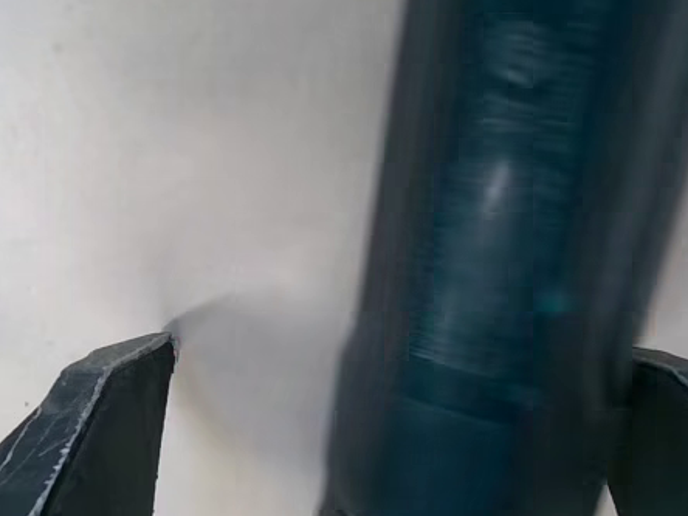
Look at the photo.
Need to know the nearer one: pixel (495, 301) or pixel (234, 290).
Pixel (495, 301)

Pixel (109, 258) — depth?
~9.8 cm

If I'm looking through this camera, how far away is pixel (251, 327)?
~10.0 cm

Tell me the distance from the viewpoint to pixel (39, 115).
~9.3 cm

